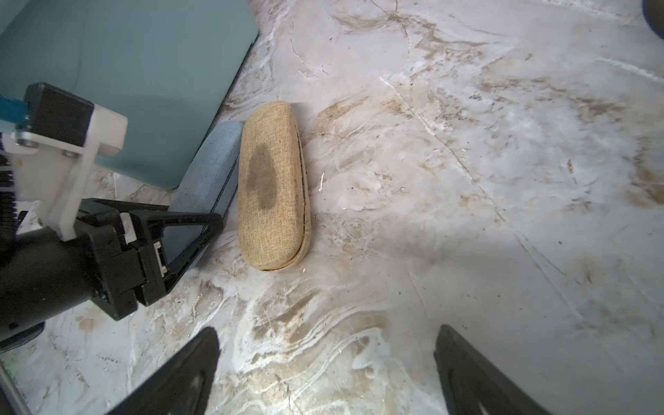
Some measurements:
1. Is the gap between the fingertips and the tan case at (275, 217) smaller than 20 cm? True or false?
true
